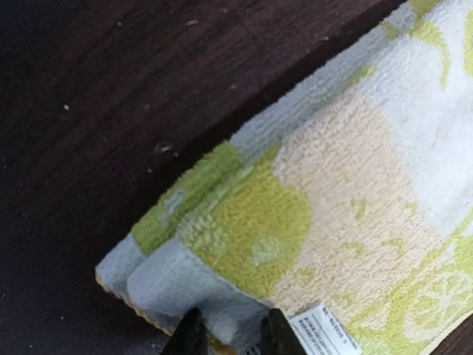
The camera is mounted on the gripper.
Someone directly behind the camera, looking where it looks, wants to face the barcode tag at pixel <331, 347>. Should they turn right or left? right
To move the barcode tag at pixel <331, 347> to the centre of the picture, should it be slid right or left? left
